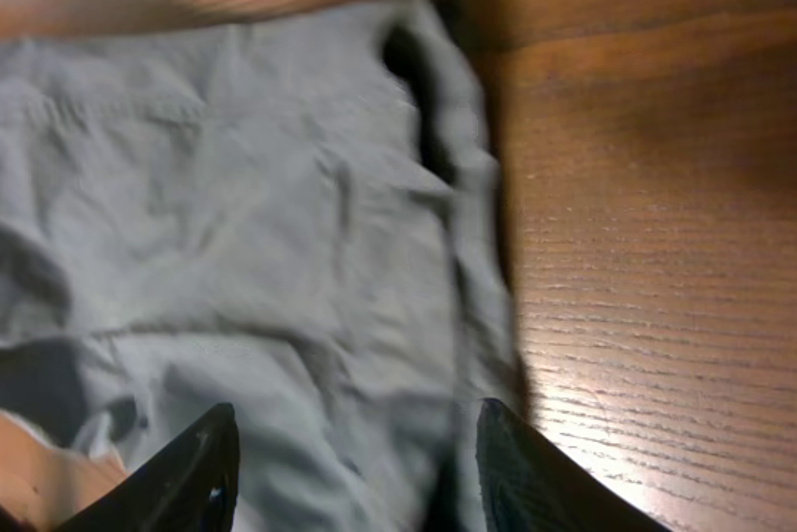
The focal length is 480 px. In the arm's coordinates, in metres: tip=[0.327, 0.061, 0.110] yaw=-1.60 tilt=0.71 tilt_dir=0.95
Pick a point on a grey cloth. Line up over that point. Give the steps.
Grey cloth: at (183, 241)
Where the gripper would land: (528, 337)
Offset right in the image ≈ -0.204 m
Offset up in the image ≈ 0.037 m
Image right, in the arm's axes = (cos(yaw), sin(yaw)) = (cos(-1.60), sin(-1.60)) = (-0.029, -1.000)
Image up, in the arm's axes = (-sin(yaw), cos(yaw)) = (1.000, -0.029)
Move = offset right * image right + offset up * image up = -0.204 * (-0.029, -1.000) + 0.037 * (1.000, -0.029) = (0.043, 0.203) m
Goal = tip + move = (0.327, 0.061) + (0.043, 0.203) = (0.370, 0.264) m
Length of the move = sqrt(0.043^2 + 0.203^2) = 0.208 m
Lined up already (within 0.02 m)? 0.208 >= 0.02, so no
